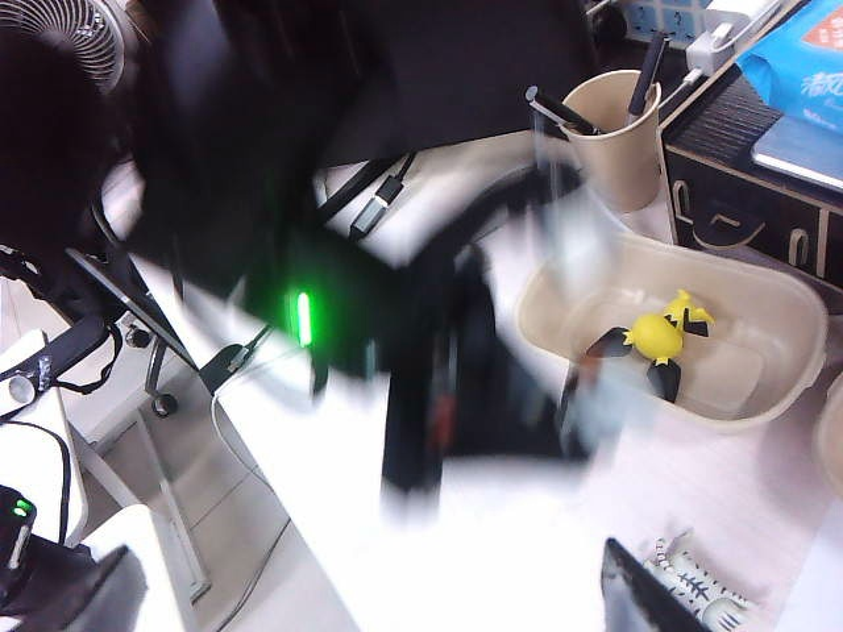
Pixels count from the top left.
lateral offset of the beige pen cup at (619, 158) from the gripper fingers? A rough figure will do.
For the beige pen cup at (619, 158): 6 in to the right.
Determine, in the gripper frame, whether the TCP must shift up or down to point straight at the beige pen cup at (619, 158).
To aim directly at the beige pen cup at (619, 158), the end effector must shift, in its own frame, down.
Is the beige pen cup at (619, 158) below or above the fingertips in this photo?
In the photo, the beige pen cup at (619, 158) is above the fingertips.
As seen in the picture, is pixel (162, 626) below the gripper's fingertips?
Yes.
